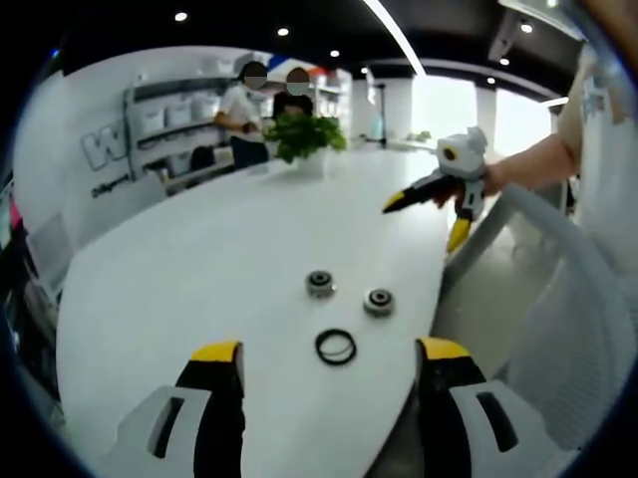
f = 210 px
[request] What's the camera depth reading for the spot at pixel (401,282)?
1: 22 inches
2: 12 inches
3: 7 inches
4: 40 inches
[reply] 2
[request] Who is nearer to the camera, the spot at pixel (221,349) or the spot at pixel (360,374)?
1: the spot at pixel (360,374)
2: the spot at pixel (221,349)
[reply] 2
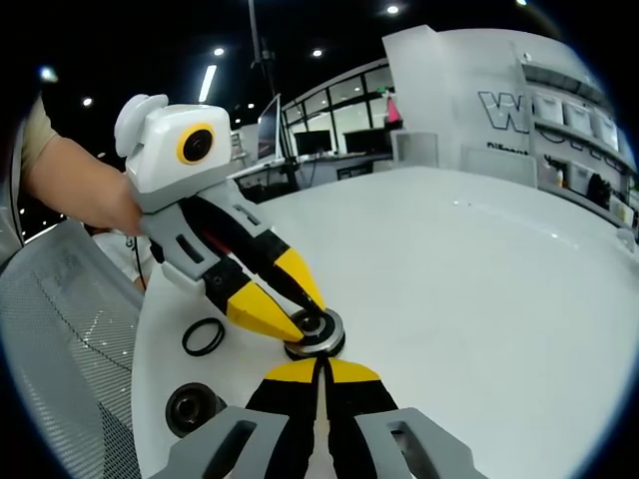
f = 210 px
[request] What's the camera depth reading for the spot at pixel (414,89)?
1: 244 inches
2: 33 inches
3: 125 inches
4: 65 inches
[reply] 4
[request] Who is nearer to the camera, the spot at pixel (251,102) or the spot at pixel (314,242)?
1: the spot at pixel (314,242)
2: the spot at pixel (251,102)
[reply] 1
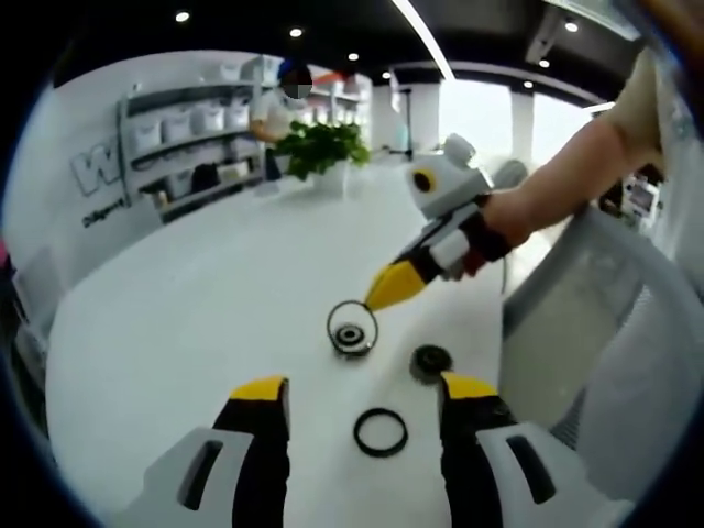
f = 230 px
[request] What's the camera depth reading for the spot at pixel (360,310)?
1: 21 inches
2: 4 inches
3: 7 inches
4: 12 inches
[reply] 4
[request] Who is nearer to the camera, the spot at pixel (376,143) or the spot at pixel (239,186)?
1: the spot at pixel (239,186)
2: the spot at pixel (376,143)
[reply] 1
